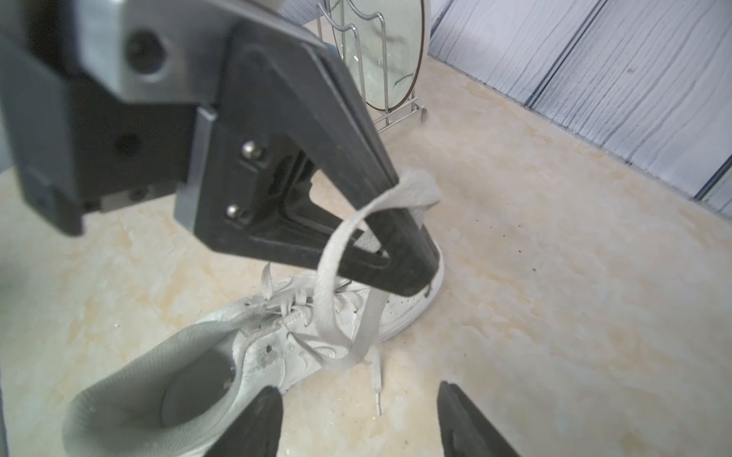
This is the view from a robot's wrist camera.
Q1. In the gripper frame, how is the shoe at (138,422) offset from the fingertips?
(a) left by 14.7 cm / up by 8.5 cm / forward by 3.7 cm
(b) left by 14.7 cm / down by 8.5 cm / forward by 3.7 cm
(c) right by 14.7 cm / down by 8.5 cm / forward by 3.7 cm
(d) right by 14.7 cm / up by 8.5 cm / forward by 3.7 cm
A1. b

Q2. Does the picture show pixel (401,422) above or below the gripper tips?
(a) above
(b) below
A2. b

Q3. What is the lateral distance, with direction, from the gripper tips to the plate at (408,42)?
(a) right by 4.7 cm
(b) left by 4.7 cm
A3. a

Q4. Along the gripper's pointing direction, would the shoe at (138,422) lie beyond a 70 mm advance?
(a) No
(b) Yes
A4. a

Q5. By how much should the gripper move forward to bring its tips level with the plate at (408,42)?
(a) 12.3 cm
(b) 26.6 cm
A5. b

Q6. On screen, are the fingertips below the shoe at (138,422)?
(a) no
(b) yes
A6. a

